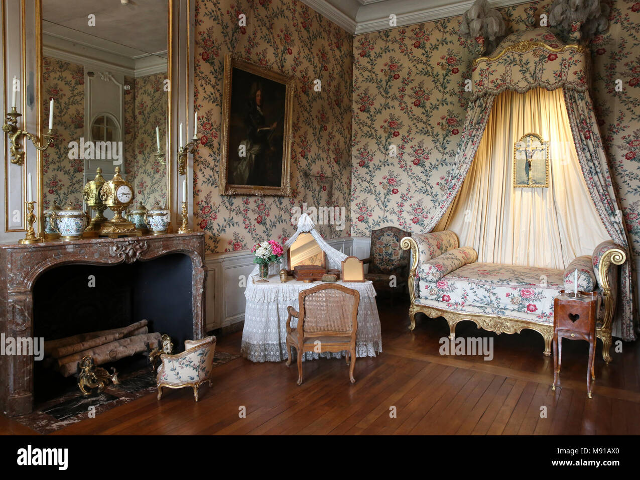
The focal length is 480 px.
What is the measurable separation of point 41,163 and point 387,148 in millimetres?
4834

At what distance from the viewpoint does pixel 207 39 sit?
478cm

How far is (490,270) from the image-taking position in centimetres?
544

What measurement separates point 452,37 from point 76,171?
5166mm

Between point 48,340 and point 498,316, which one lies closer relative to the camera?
point 48,340

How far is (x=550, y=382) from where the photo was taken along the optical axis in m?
3.90

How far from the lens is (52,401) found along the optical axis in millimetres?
3405

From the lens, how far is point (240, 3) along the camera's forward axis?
202 inches

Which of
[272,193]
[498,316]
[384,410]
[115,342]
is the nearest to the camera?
[384,410]

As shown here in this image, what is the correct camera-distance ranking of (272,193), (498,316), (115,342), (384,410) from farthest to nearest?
(272,193) → (498,316) → (115,342) → (384,410)

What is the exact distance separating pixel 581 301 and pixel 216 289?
338 cm

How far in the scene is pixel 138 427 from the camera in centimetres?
305

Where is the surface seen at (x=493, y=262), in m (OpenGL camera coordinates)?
(2.22, -0.29, -6.11)

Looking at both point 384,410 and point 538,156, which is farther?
point 538,156

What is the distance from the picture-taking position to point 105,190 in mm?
3792

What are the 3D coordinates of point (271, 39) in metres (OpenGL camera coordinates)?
(-0.57, 2.36, -5.61)

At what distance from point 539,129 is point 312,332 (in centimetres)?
399

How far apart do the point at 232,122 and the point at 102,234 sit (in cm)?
197

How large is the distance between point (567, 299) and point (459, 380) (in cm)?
107

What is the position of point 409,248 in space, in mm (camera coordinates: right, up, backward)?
(1105, -109, -5899)

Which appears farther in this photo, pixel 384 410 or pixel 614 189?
pixel 614 189

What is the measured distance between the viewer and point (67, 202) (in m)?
3.59

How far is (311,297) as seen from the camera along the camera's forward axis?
147 inches
